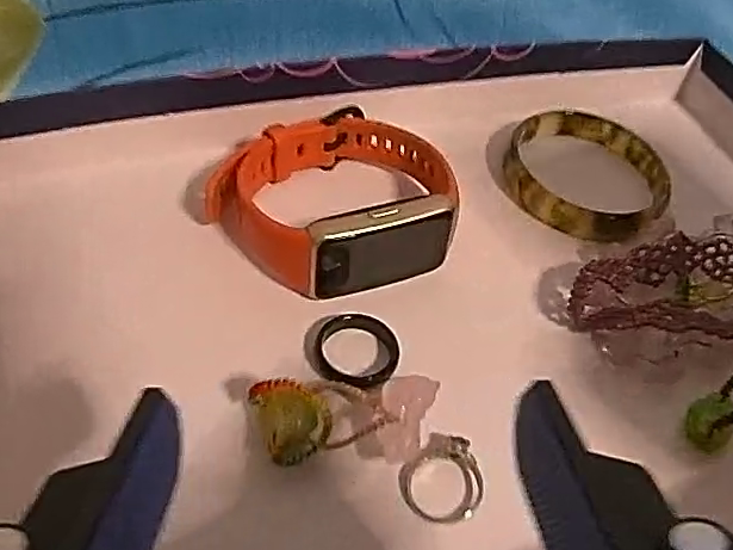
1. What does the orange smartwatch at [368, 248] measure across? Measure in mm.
71 mm.
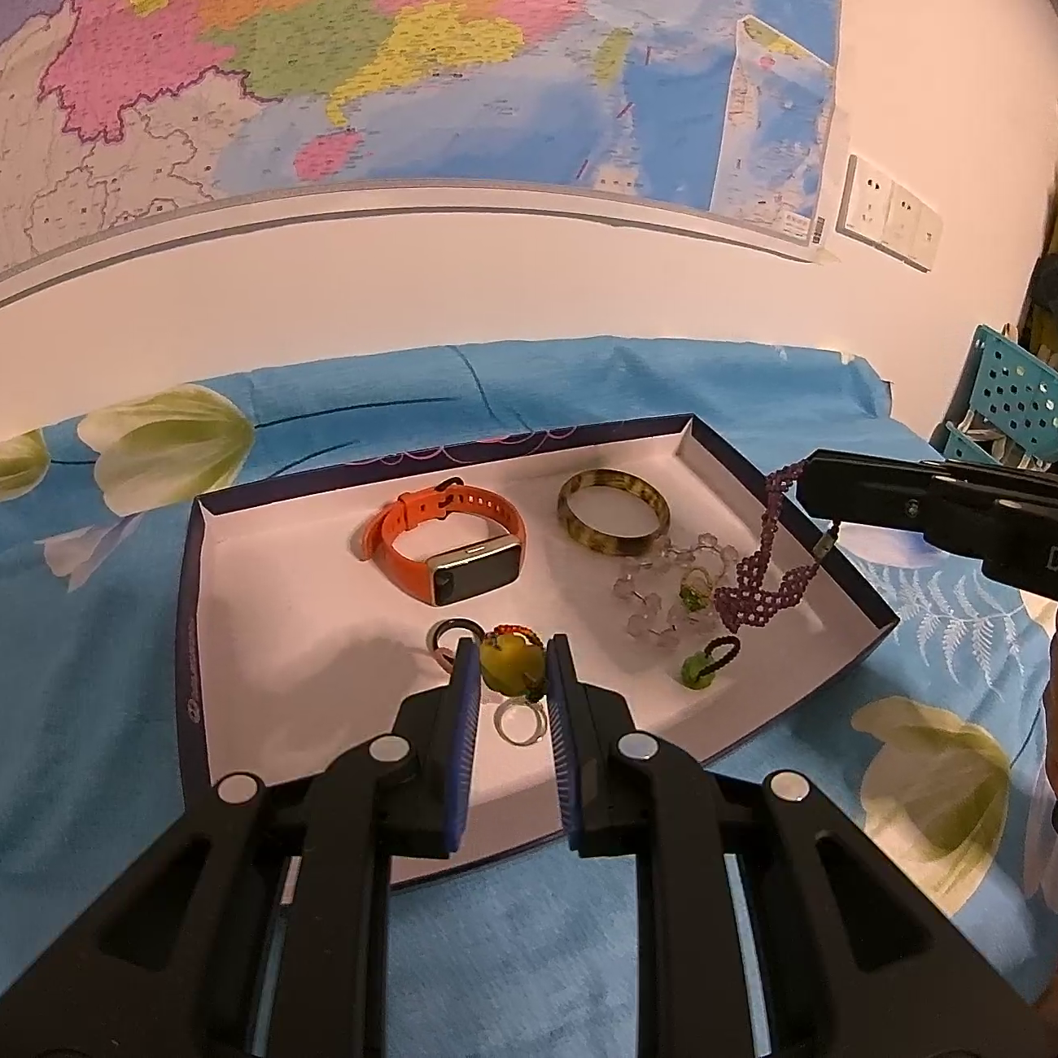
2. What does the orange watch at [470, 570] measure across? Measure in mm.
70 mm.
